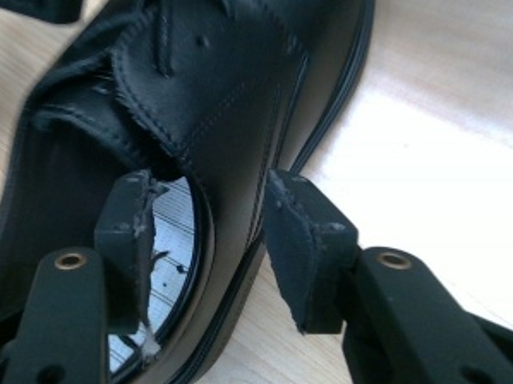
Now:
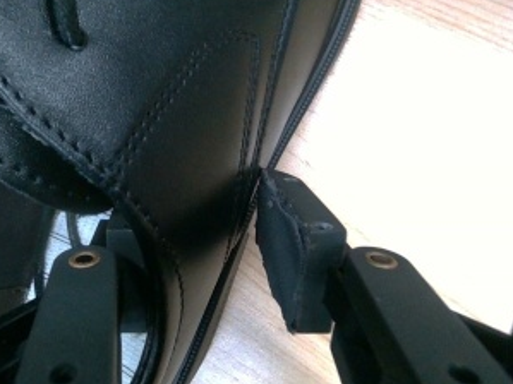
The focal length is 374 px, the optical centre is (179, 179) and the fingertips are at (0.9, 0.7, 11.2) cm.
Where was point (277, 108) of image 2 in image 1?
[292, 135]
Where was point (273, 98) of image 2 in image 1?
[289, 126]
